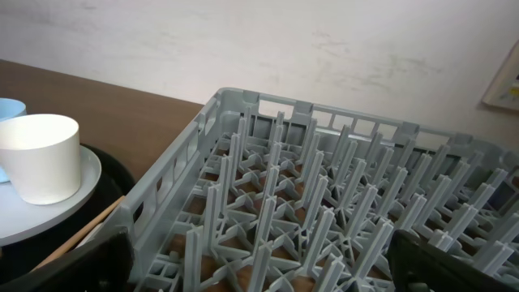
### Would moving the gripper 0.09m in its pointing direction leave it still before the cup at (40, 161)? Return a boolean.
True

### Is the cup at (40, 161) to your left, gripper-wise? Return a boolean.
True

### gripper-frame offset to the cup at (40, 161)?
Left 0.212m, down 0.048m, forward 0.152m

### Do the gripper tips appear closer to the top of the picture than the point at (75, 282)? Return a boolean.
True

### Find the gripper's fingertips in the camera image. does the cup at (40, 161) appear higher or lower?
Higher

